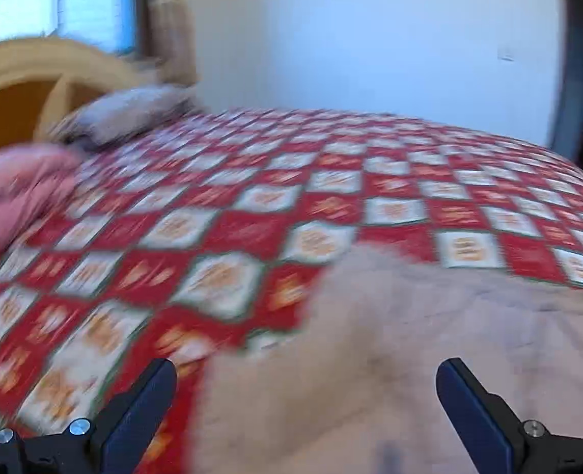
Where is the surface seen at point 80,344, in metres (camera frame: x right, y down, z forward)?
(-0.195, 0.092, 0.228)

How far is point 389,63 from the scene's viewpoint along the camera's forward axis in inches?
64.57

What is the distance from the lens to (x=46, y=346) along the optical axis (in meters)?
0.222

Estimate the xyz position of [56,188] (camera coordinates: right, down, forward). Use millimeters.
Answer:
(-481, -112, 507)

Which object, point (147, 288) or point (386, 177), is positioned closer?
point (147, 288)

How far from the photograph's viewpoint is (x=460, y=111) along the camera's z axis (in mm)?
1684

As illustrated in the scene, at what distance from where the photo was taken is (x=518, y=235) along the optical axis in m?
0.363

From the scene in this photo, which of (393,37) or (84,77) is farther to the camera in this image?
(393,37)

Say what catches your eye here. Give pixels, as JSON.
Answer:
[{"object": "padded coat", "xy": [404, 401]}]

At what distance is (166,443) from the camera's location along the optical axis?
0.159 meters

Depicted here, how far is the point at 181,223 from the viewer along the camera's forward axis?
400mm

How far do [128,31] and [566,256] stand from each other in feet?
6.356

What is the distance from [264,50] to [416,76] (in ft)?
3.083

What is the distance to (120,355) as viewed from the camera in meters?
0.220

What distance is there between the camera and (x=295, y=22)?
5.230 ft

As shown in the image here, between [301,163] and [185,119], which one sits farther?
[185,119]

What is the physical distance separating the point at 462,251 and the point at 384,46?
1755 mm

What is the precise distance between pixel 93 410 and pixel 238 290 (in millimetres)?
171
